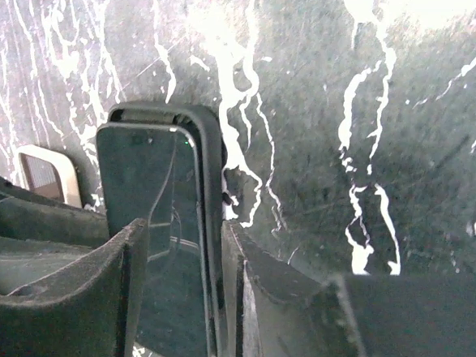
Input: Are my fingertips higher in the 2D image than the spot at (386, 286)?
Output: yes
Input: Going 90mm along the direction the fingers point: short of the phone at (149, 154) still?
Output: no
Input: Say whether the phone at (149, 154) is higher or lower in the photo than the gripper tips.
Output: higher
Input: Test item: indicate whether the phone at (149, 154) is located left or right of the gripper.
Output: left
